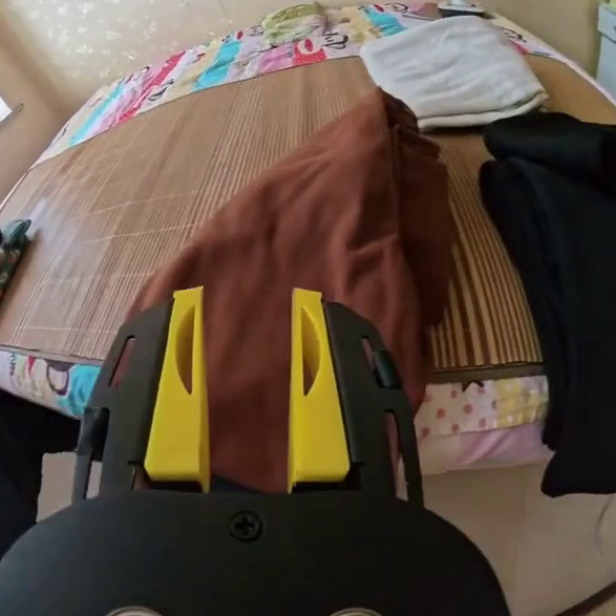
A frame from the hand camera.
<question>Ranking pixel (276, 73) and pixel (232, 550) by distance from the camera, which comes out farther?</question>
<answer>pixel (276, 73)</answer>
<question>Estimate the camera's range to pixel (189, 150). (Unit: inches) Leave out the unit.</question>
<answer>19</answer>
<question>depth from camera for pixel (48, 357)
(Unit: inches) Leave out the unit.</question>
<answer>12</answer>
<question>Pixel (9, 459) and pixel (188, 455): which of them is farther from the lens?</question>
<answer>pixel (9, 459)</answer>
